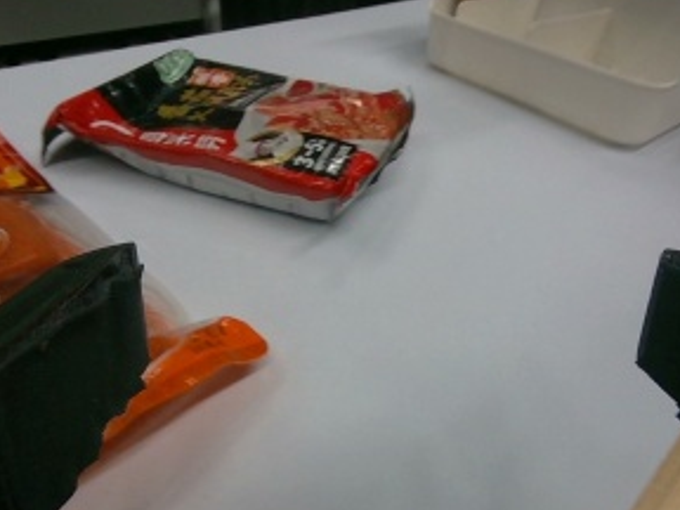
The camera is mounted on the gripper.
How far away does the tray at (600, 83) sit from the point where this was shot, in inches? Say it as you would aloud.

fourteen inches

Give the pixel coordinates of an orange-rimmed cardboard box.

not visible

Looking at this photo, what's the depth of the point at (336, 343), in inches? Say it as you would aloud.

eight inches

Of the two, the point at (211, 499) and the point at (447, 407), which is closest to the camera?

the point at (211, 499)

